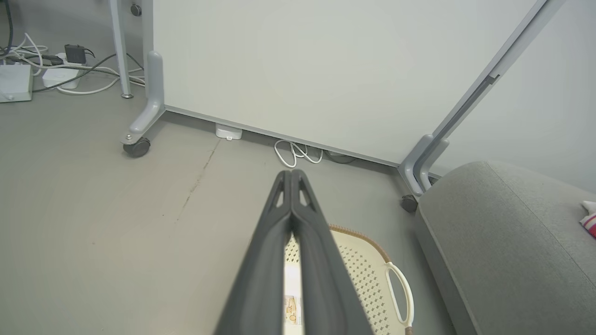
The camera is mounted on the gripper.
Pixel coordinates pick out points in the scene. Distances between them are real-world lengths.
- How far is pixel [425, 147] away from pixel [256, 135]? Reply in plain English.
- Roughly 66.7 centimetres in a straight line.
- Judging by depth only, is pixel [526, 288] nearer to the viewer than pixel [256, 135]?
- yes
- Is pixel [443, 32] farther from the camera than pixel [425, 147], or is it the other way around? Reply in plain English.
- Farther: pixel [425, 147]
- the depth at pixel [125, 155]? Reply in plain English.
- The depth is 64.7 centimetres.
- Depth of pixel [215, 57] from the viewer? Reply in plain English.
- Pixel [215, 57] sits about 66.1 centimetres away.
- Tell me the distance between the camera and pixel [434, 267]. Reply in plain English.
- Roughly 59.9 centimetres.
